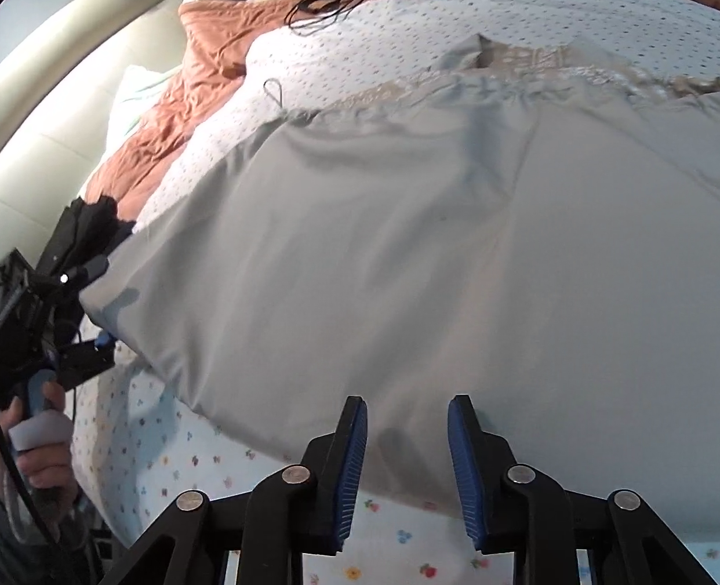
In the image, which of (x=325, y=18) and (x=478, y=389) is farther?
(x=325, y=18)

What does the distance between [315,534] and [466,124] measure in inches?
11.42

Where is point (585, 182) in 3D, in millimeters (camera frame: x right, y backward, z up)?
(136, -180, 71)

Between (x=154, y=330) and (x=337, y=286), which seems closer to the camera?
(x=337, y=286)

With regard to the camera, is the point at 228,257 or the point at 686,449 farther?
the point at 228,257

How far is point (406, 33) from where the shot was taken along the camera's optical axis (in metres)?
0.458

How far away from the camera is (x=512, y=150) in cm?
22.3

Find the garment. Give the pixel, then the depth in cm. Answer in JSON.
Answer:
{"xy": [516, 237], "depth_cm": 17.4}

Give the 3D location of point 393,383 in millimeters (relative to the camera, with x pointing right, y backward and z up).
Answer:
(15, -156, -41)

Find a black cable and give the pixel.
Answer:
[337,4]

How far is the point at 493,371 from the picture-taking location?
5.30 inches

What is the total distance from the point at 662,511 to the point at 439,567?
0.096 meters

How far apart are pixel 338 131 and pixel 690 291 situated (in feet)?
1.061

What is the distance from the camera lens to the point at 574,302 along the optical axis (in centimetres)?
13.6

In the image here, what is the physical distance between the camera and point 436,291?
0.567 feet

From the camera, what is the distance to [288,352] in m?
0.195

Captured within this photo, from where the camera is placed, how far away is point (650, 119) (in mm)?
185

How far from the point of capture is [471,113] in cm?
26.6

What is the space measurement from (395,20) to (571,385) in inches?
26.01
